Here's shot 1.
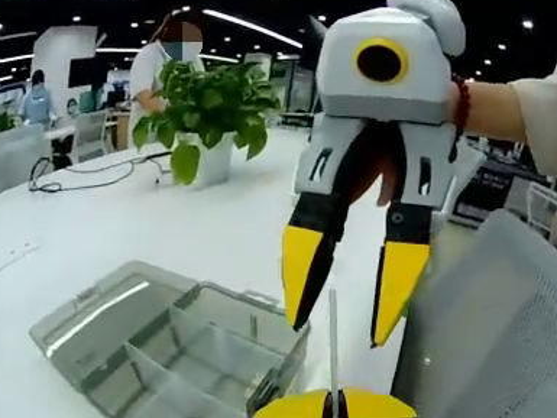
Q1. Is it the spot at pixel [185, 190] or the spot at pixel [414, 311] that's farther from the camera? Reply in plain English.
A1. I'd go with the spot at pixel [185, 190].

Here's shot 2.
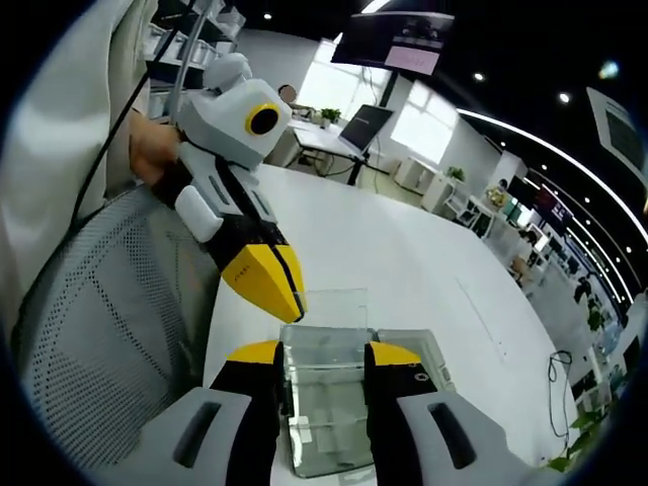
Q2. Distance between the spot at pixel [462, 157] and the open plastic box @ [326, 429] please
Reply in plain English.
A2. Close to 611.9 centimetres.

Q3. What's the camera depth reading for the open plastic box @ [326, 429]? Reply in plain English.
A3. 16.8 centimetres.

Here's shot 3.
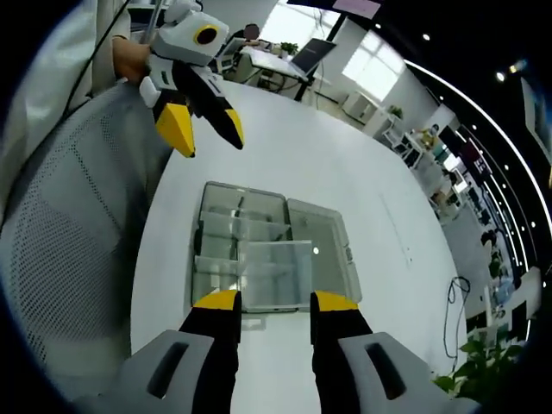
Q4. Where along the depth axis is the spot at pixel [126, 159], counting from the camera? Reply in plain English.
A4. Close to 19.6 centimetres.

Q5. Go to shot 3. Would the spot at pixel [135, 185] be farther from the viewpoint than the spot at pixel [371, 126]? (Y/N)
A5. N

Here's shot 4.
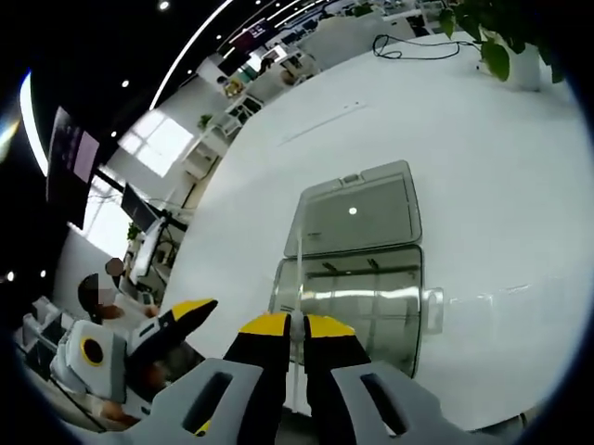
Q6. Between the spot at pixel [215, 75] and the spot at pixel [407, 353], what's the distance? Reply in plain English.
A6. approx 587.4 centimetres

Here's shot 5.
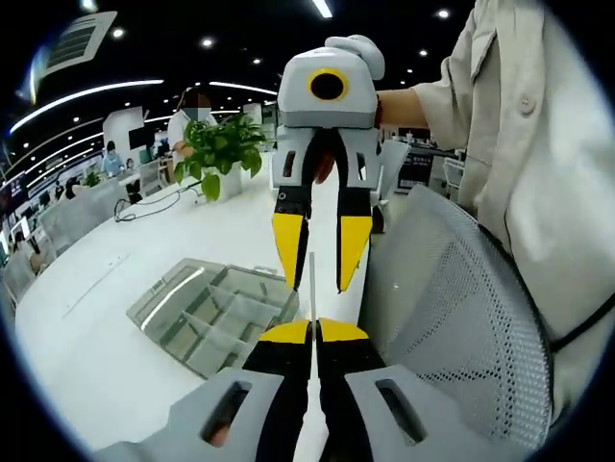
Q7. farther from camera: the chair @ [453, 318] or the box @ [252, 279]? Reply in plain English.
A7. I think the box.

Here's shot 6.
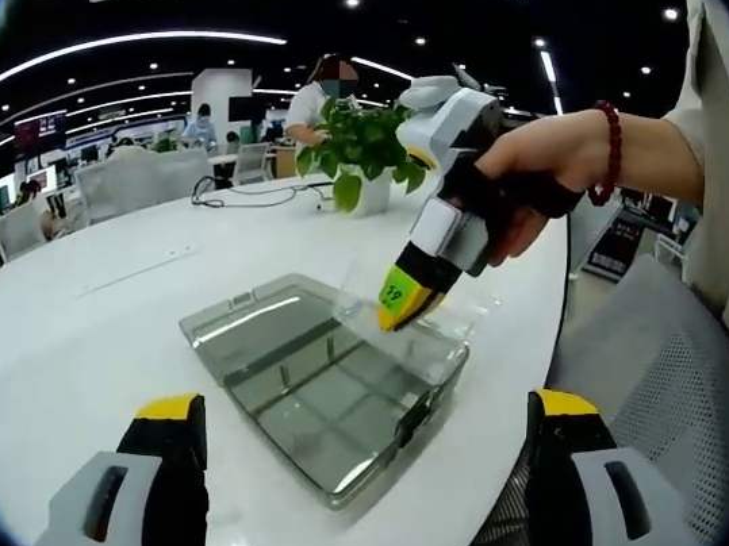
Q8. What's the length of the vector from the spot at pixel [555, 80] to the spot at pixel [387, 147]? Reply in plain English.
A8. That's roughly 474.1 centimetres.

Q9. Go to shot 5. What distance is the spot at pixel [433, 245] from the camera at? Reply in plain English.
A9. That's 20.8 centimetres.

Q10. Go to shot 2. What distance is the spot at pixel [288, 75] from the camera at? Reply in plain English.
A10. Depth: 330.5 centimetres.

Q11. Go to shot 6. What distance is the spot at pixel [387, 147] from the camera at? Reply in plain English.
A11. It's 63.4 centimetres away.

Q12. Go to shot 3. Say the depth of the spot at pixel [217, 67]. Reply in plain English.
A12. It's 174.7 centimetres away.

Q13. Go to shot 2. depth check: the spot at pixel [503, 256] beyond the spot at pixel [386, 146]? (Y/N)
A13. N

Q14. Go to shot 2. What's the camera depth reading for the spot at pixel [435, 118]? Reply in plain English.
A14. 394.2 centimetres.

